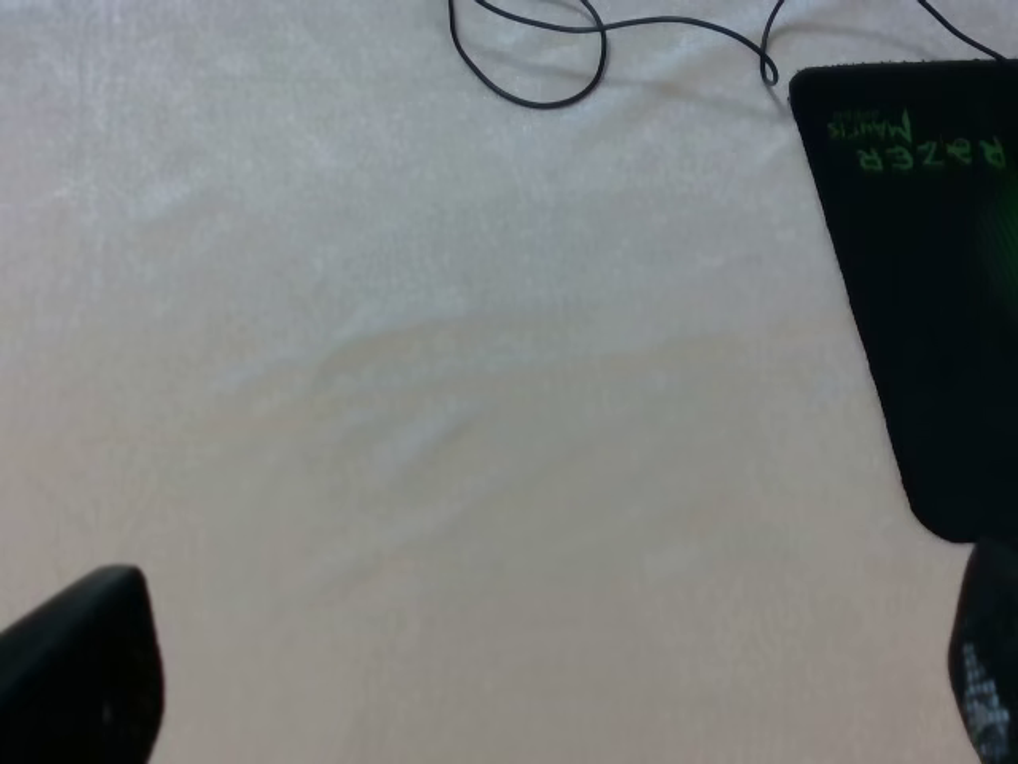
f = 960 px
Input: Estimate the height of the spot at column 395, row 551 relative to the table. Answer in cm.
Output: About 0.0 centimeters.
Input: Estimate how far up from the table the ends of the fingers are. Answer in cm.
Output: About 21.3 centimeters.
